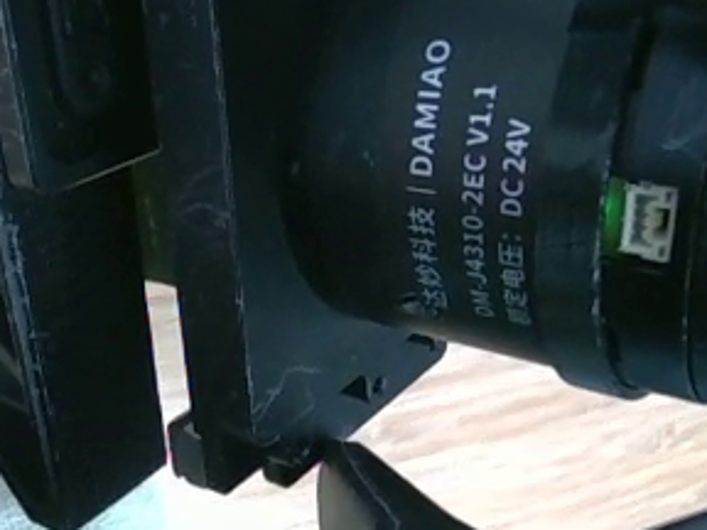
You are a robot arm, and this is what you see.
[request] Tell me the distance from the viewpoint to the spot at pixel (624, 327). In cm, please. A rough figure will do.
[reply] I'd estimate 10 cm.
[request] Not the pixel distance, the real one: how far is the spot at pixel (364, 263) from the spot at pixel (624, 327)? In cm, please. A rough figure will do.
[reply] It's about 3 cm.
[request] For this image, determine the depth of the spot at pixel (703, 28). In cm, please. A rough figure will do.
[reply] I'd say 9 cm.
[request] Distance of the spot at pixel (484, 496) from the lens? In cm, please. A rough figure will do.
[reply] I'd estimate 29 cm.
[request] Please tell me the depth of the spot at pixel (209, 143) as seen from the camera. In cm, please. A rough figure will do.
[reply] The camera is 10 cm from the spot at pixel (209, 143).
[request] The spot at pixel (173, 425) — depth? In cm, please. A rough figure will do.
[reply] It's about 13 cm away.
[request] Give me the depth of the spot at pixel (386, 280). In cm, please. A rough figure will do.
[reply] I'd say 11 cm.
